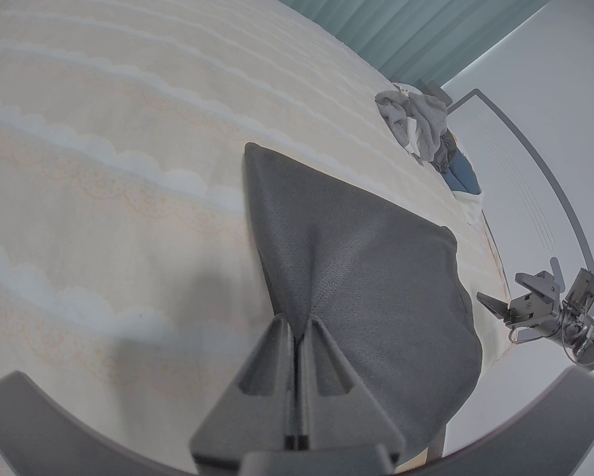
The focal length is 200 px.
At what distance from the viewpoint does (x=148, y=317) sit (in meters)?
0.070

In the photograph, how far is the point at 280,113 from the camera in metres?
0.173

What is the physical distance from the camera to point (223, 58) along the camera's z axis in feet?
0.519

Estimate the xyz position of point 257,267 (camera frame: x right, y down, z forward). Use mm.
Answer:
(-22, 16, 110)

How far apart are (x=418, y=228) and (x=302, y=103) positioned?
199mm

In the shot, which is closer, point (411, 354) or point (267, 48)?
point (411, 354)

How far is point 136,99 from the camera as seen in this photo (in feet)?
0.306

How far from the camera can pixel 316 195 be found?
0.138m

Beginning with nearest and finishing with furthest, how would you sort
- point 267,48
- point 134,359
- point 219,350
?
point 134,359
point 219,350
point 267,48

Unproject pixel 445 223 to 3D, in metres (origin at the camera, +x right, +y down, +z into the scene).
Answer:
(0.301, -0.022, 0.353)

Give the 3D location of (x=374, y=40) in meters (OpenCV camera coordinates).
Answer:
(0.547, -1.321, 0.927)

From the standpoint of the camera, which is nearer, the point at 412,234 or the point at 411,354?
the point at 411,354

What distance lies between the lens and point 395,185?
0.857ft

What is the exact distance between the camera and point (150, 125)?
0.316ft

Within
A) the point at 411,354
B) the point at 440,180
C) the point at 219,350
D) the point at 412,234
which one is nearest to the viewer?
the point at 219,350

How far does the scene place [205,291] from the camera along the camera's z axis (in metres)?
0.089

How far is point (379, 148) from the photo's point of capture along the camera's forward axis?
28.3 cm

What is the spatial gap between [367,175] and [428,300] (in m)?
0.152

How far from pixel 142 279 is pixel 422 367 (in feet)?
0.692

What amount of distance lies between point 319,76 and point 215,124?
266 millimetres

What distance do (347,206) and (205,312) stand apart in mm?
120

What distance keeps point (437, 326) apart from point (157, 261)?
0.241 meters

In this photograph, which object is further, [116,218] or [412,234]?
[412,234]
